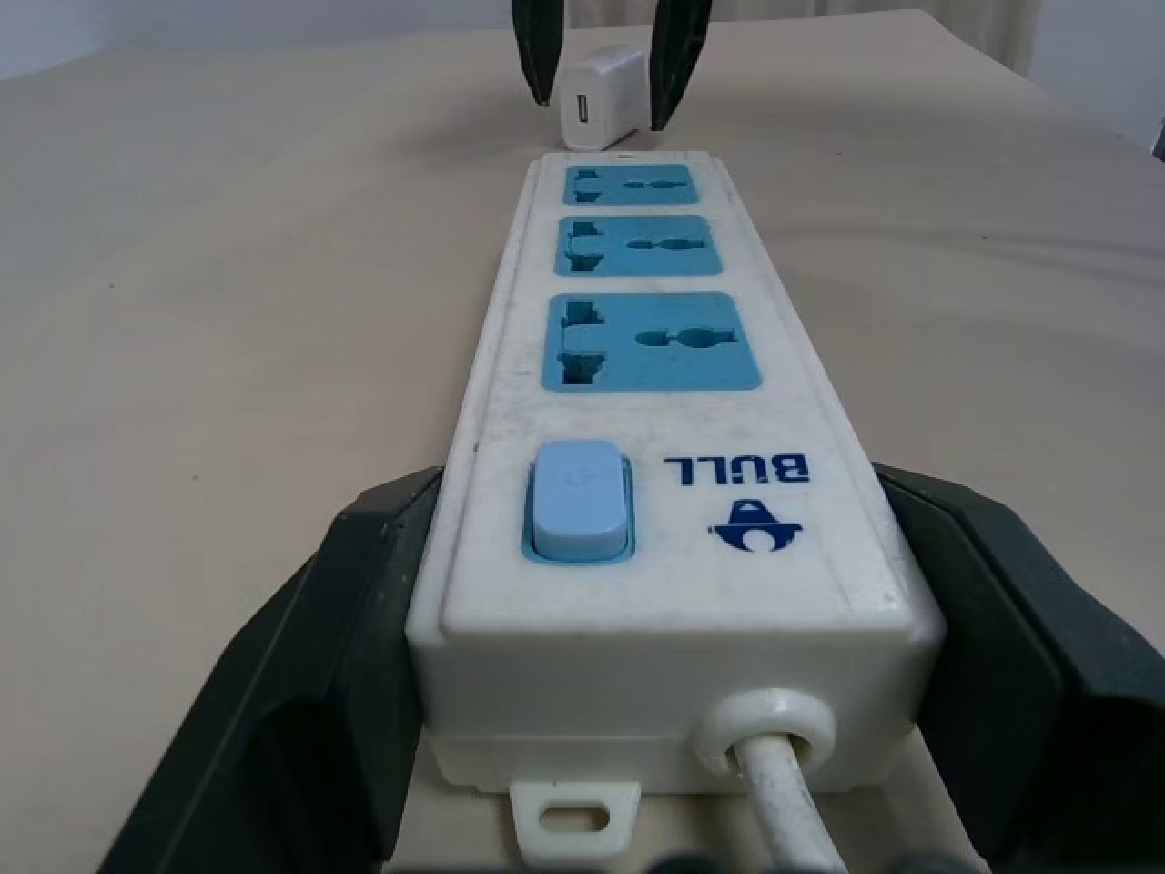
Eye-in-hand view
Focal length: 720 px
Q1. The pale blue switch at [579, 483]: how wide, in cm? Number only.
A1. 1.0

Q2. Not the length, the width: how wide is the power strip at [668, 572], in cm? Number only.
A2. 5.6

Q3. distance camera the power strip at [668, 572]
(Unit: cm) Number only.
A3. 7.5

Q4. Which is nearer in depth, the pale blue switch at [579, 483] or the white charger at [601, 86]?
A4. pale blue switch

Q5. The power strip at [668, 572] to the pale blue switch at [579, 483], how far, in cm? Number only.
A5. 1.4

